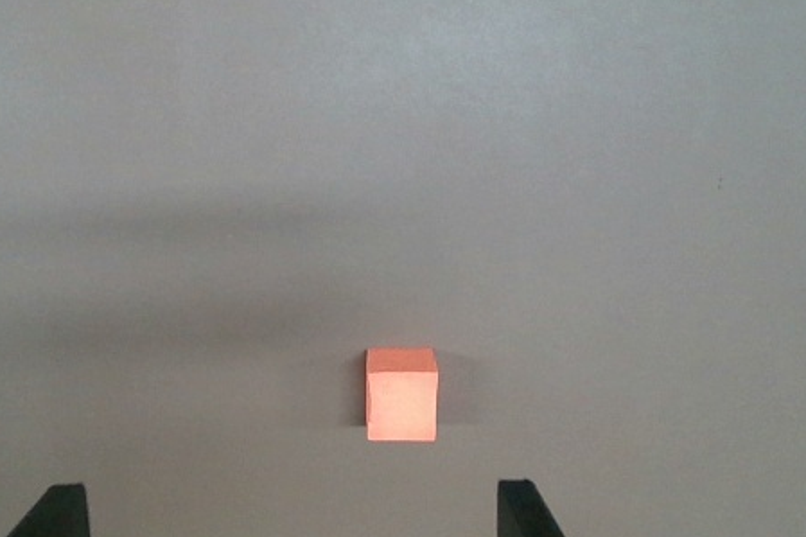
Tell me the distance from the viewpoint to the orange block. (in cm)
58.9 centimetres.
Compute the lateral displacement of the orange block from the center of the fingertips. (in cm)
6.6 centimetres right.
